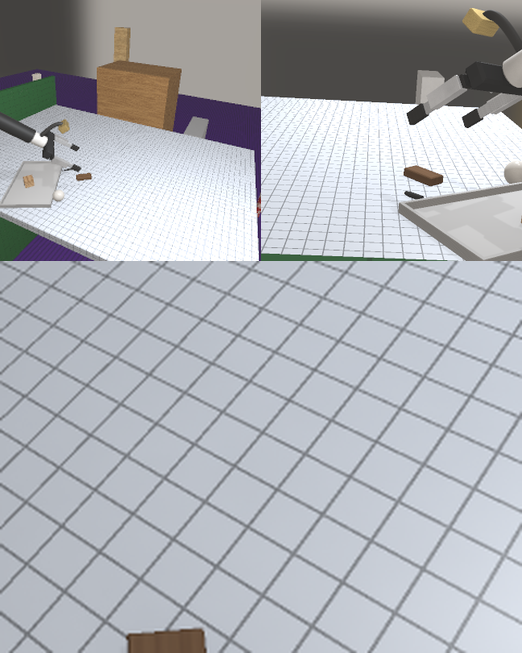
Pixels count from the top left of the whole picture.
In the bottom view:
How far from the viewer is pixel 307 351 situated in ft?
1.052

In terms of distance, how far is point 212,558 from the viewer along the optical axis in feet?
0.843

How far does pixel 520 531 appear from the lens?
264 mm

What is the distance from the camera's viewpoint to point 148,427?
0.295 meters

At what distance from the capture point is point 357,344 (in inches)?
12.70

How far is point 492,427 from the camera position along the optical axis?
29.4cm

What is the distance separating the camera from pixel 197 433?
29.3 centimetres

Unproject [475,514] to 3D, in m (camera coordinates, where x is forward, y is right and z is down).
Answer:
(0.269, 0.082, 0.023)

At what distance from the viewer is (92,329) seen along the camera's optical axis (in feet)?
1.089

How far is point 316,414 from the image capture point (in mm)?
299
